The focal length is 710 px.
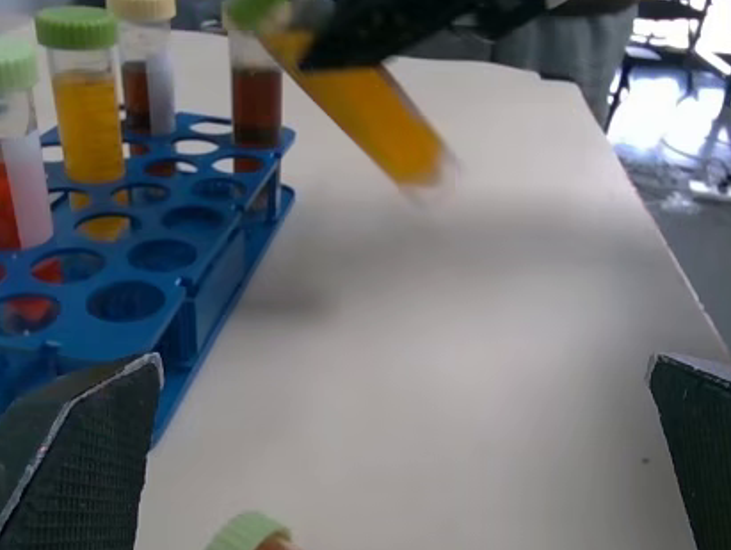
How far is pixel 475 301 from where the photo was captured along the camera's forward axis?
0.356 metres

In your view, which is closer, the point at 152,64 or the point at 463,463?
the point at 463,463

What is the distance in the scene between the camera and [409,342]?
12.55 inches

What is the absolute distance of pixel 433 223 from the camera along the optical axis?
0.431 m

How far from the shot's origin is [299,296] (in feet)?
1.130

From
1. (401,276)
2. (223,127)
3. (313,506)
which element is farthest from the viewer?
(223,127)

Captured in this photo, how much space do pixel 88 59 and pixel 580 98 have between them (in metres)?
0.601

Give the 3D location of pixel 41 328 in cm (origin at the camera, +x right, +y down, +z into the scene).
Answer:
(-11.6, 1.9, 24.6)

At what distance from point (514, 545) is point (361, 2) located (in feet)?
0.642

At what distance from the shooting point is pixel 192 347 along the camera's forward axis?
0.919 ft

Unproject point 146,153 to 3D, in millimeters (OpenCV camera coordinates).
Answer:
(-116, -64, 371)

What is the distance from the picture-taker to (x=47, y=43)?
0.301m

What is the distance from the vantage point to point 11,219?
10.39 inches

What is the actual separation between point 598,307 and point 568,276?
3.1cm

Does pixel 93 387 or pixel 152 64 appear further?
pixel 152 64

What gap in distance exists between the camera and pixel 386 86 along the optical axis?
0.931 ft

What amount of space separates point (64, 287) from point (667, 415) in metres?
0.216

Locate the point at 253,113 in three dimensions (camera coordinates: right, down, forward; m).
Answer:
(-0.060, -0.087, 0.381)

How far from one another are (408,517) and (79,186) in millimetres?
216

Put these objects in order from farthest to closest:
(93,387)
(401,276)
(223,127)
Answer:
(223,127) > (401,276) > (93,387)

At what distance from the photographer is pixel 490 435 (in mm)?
269

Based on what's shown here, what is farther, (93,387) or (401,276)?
(401,276)

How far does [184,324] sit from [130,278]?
0.028 metres
